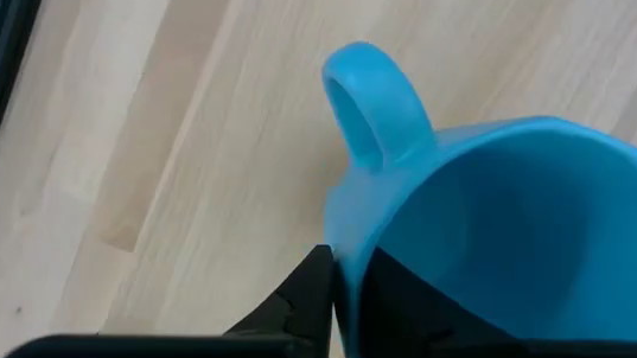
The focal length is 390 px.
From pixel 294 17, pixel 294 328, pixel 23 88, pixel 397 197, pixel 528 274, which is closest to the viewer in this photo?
pixel 294 328

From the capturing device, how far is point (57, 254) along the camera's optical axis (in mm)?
339

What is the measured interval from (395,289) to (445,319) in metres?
0.013

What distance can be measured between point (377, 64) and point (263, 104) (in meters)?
0.107

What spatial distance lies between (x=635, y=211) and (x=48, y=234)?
407mm

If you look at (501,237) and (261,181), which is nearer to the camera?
(501,237)

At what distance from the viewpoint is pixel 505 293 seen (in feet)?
0.422

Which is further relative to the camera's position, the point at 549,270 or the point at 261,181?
the point at 261,181

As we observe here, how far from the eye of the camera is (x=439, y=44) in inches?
7.58

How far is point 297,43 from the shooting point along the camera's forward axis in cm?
19.0

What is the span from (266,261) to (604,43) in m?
0.204

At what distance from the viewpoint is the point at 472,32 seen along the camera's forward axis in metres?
0.193

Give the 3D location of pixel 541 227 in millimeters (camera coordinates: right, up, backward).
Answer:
(71, -15, -122)

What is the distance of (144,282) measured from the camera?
19.8cm

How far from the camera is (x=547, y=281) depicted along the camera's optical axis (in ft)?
0.393

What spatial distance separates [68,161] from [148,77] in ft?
0.340

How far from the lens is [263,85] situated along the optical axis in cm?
19.2

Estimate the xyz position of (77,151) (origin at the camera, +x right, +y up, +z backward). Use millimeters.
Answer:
(-211, 24, -331)

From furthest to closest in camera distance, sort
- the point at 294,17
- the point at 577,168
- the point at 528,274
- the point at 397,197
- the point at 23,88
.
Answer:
the point at 23,88
the point at 294,17
the point at 528,274
the point at 577,168
the point at 397,197

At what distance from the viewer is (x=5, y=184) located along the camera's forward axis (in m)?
0.333

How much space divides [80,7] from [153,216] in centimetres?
23.5

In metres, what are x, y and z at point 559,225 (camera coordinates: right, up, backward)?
(0.073, -0.014, -0.117)

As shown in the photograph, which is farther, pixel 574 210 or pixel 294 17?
pixel 294 17
